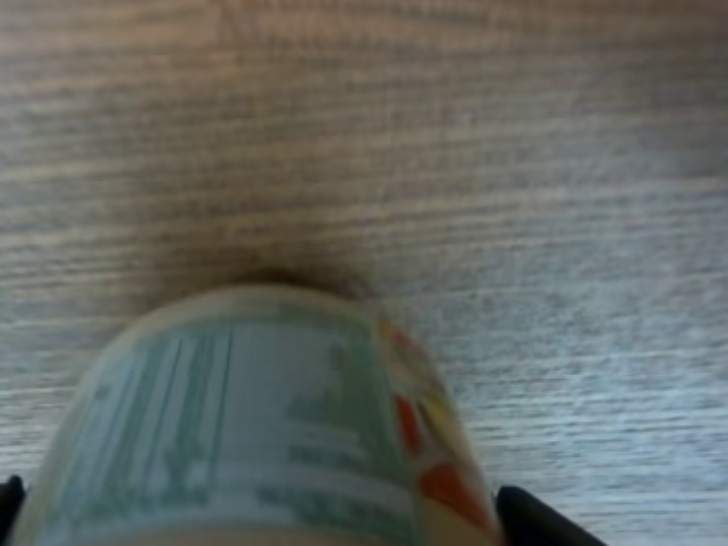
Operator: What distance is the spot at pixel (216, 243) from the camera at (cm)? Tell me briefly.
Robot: The camera sees the spot at pixel (216, 243) at a depth of 11.3cm.
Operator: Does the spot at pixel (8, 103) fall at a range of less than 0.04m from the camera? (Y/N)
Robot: N
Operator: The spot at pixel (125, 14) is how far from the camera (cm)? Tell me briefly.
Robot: The spot at pixel (125, 14) lies at roughly 9.7cm from the camera.
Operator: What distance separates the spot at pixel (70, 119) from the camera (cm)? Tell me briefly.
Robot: Measured from the camera, the spot at pixel (70, 119) is 10.0cm away.
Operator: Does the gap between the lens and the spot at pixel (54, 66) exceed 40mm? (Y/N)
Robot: Y
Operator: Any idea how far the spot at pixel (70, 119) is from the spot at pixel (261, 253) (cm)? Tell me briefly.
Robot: Going straight from the spot at pixel (70, 119) to the spot at pixel (261, 253) covers 4.0cm.
